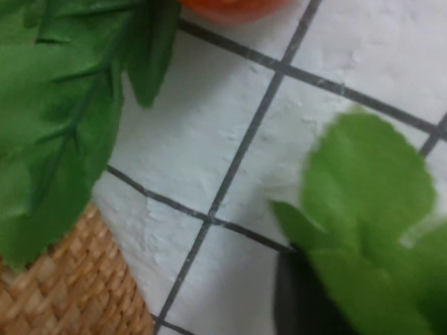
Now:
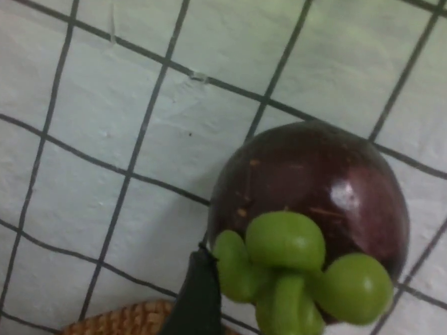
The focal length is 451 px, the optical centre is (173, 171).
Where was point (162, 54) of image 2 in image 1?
out of view
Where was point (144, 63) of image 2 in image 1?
out of view
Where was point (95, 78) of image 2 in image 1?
out of view
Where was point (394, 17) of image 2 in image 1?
out of view
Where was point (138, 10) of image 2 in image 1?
out of view
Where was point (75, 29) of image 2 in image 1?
out of view
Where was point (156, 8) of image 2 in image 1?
out of view
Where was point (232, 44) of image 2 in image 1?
out of view
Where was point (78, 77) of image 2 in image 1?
out of view
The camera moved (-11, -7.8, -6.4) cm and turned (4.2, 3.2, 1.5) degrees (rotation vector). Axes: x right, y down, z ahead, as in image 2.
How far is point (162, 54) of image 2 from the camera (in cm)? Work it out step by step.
Match in image 1: out of view, so can't triangulate
Depth by eye ≈ 18.2 cm
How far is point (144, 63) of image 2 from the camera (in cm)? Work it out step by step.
Match in image 1: out of view, so can't triangulate
Depth by eye ≈ 18.5 cm
